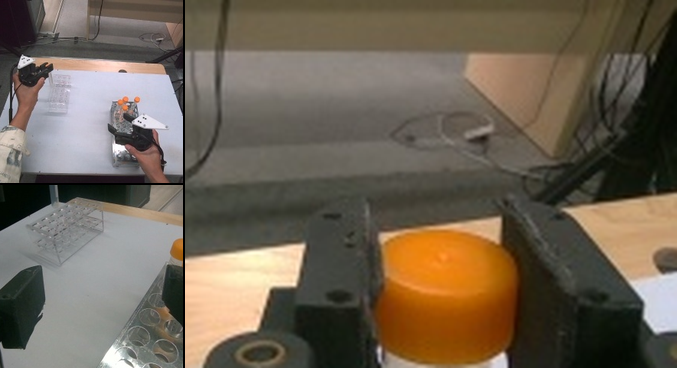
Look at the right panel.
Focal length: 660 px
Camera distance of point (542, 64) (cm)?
approx. 195.9 centimetres
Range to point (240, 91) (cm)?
approx. 199.7 centimetres
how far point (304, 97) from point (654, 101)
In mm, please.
approx. 1032 millimetres
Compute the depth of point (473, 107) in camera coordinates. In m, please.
approx. 2.228 metres
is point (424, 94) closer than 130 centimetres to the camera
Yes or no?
no
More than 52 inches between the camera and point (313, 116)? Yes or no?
yes
